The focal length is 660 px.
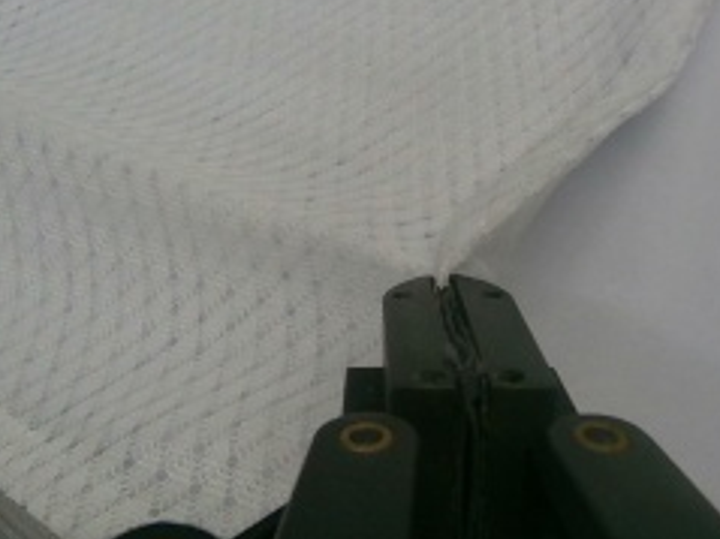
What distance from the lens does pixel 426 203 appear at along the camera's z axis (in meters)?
0.14

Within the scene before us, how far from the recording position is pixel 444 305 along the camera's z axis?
4.05 inches

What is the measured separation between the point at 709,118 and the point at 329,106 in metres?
0.09

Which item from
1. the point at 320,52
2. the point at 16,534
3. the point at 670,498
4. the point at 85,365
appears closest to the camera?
the point at 670,498

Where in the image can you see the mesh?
(203, 161)

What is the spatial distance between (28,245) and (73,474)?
66 mm

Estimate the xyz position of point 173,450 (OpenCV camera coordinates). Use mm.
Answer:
(-34, 33, 119)

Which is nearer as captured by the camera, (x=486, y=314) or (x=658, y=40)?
(x=486, y=314)

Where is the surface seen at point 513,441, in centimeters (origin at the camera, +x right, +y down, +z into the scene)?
(1.8, 2.0, 7.6)

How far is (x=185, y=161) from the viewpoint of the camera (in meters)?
0.16

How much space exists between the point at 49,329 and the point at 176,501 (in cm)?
5.6

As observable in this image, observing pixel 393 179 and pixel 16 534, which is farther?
pixel 393 179

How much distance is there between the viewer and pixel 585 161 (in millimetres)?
148

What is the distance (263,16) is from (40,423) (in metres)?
0.12

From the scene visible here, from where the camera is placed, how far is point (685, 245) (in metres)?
0.14

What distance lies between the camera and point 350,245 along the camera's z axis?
0.445 ft

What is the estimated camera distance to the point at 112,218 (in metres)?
0.16

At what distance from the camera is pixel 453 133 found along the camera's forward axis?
0.514 feet
